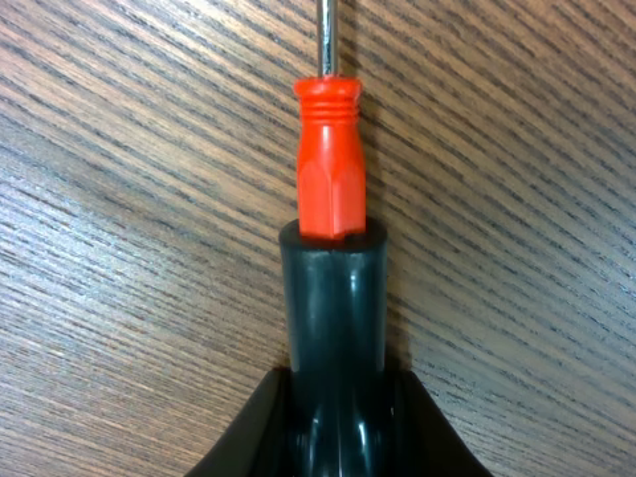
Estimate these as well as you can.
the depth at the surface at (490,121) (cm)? About 7.5 cm
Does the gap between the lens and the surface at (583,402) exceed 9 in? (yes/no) No
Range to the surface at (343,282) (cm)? About 7.2 cm
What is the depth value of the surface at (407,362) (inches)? About 3.7 in
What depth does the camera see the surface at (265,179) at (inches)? About 3.2 in
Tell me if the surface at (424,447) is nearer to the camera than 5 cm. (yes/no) No
